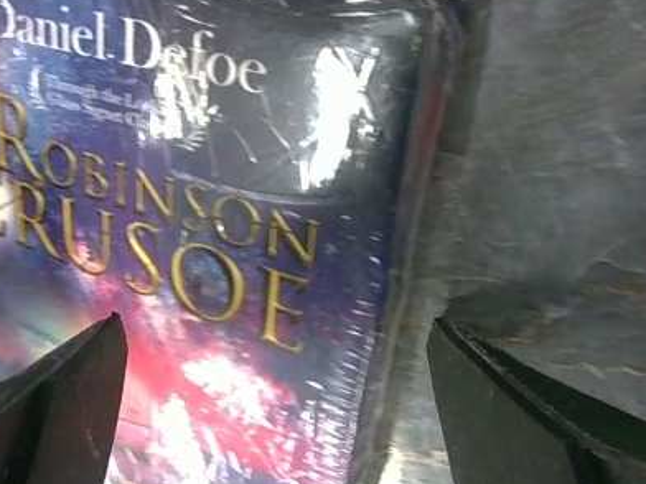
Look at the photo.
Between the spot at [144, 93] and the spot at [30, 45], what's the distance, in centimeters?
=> roughly 3.7 centimeters
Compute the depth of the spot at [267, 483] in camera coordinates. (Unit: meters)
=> roughly 0.170 meters
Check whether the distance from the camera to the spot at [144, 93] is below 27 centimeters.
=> yes
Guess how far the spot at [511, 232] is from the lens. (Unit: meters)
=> roughly 0.138 meters
